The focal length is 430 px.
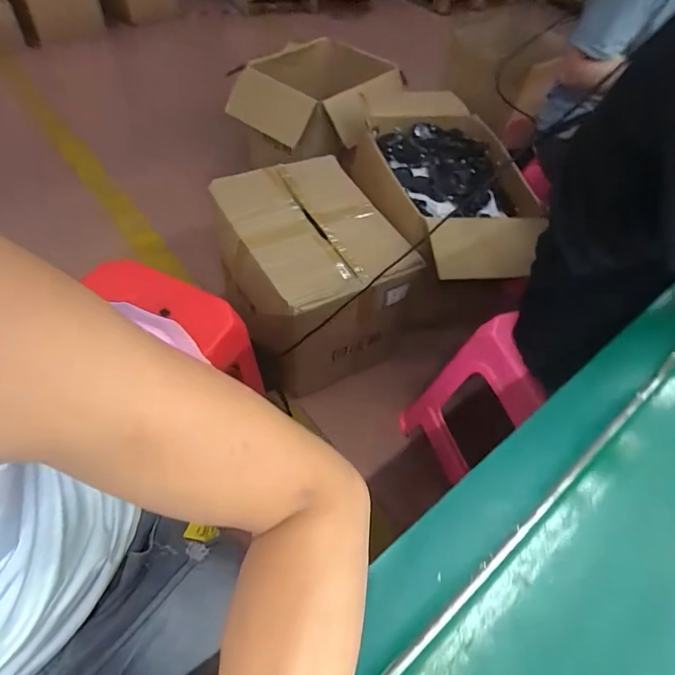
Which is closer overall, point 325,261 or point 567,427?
point 567,427

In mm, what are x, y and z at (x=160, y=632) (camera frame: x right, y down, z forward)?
(-165, 277, 396)

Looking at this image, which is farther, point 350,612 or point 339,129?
point 339,129

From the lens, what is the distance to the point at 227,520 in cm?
24.8

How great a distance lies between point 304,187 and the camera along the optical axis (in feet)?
3.900

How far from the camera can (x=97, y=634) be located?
1.237 ft

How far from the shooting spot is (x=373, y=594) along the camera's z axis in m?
0.284

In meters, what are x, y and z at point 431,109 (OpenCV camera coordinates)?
(0.316, -0.766, 1.450)

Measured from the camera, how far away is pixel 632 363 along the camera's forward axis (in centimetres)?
42.9

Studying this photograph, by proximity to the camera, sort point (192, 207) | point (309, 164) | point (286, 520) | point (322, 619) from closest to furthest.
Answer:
point (322, 619), point (286, 520), point (309, 164), point (192, 207)

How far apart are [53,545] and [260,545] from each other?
21.6cm

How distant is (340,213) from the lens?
3.737 ft

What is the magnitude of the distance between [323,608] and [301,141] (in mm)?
1725

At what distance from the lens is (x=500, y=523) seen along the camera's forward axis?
0.323 m

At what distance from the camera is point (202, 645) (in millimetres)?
391

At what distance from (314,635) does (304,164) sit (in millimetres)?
1236

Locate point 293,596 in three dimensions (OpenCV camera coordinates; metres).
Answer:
(-0.024, 0.142, 0.231)

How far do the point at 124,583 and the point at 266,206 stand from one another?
3.062 feet

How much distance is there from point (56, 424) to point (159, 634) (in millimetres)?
326

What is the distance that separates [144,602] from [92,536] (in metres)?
0.085

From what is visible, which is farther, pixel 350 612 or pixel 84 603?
pixel 84 603

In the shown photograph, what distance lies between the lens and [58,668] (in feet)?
1.168

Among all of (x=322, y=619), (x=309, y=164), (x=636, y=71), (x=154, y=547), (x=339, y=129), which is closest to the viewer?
(x=322, y=619)
